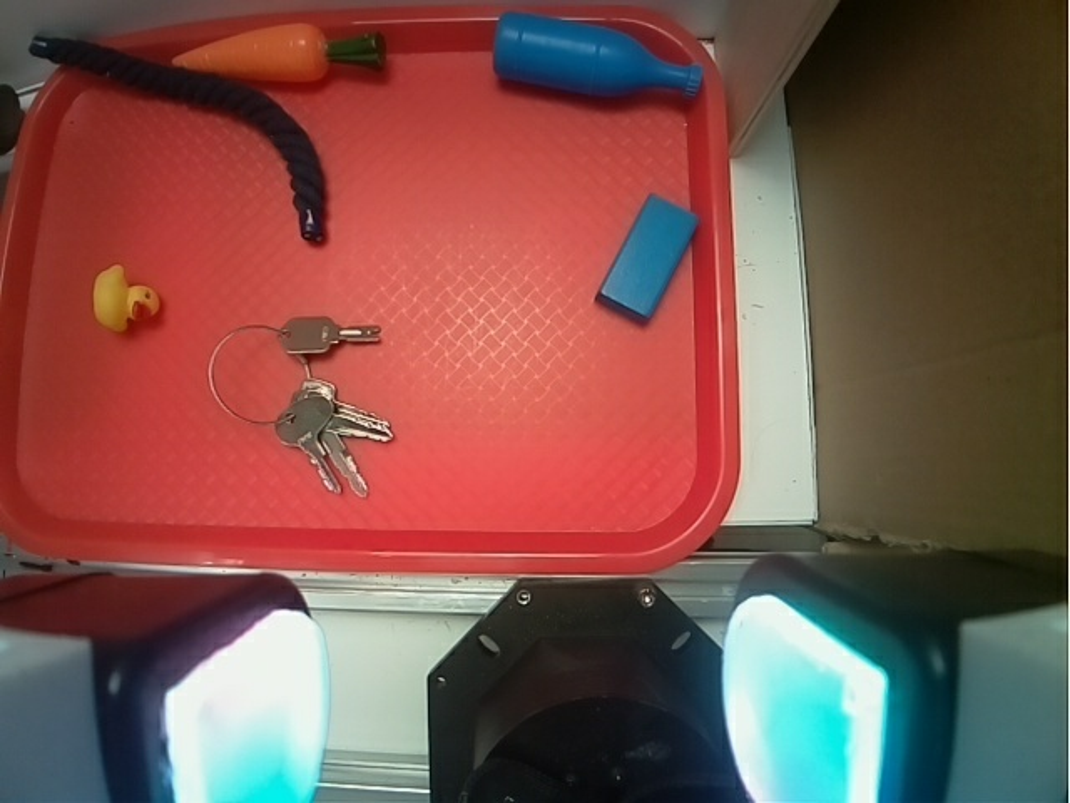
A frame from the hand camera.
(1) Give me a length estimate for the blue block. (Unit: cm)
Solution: About 6.5 cm
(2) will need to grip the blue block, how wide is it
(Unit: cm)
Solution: About 2.8 cm
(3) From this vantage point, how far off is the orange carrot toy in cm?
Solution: About 29.1 cm
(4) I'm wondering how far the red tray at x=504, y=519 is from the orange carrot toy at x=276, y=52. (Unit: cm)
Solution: About 28.4 cm
